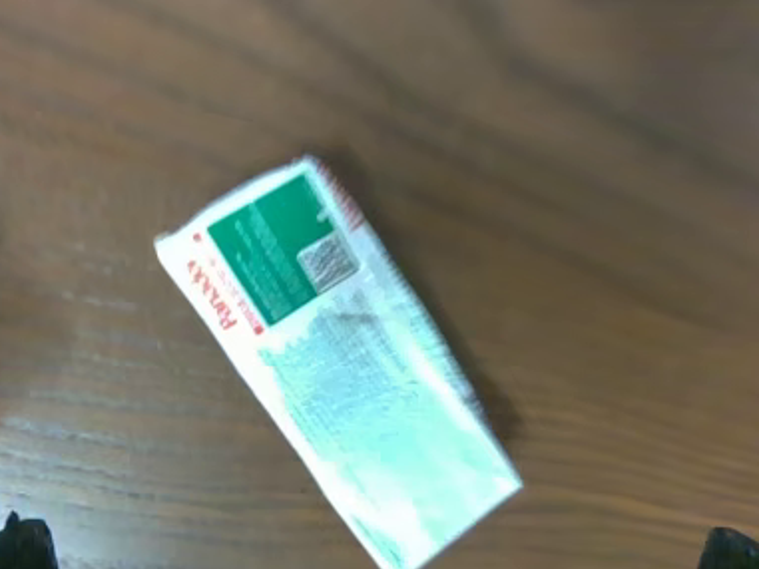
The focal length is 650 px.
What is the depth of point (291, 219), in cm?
18.9
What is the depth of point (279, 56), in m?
0.212
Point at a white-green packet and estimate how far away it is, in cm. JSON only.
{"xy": [275, 261], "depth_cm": 18.8}
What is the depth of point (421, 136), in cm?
21.9
